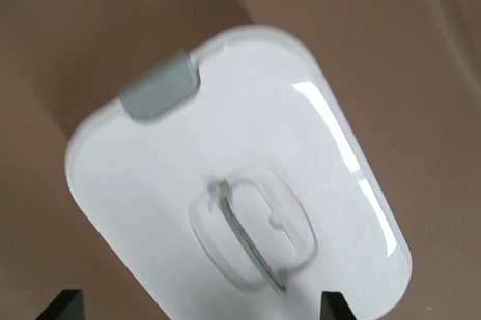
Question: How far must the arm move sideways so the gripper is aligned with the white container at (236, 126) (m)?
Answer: 0.018 to the right

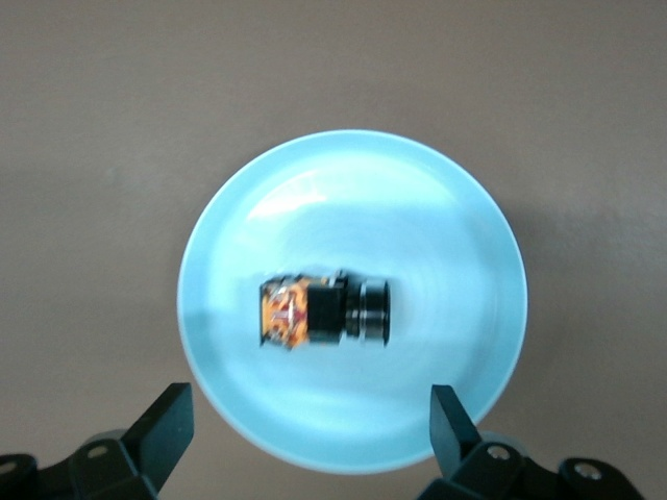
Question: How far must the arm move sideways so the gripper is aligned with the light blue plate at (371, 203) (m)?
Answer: 0.029 to the right

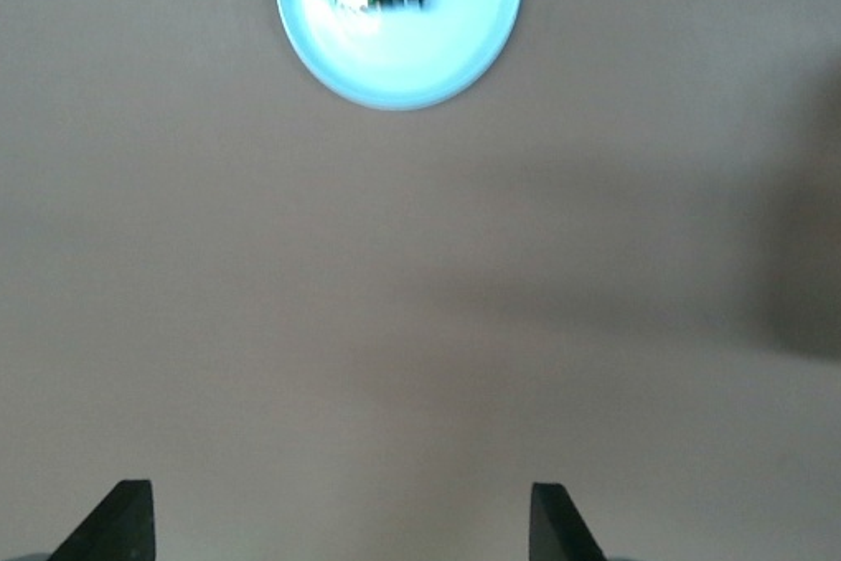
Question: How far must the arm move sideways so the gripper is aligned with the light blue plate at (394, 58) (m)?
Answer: 0.019 to the right

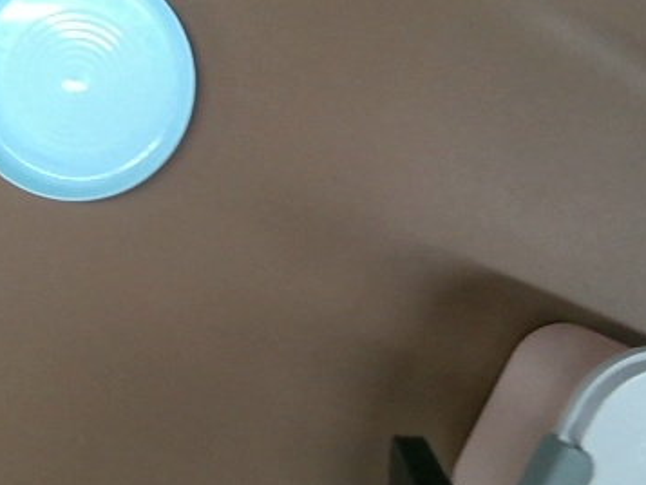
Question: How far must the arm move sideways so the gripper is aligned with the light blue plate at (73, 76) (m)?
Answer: 0.109 to the left

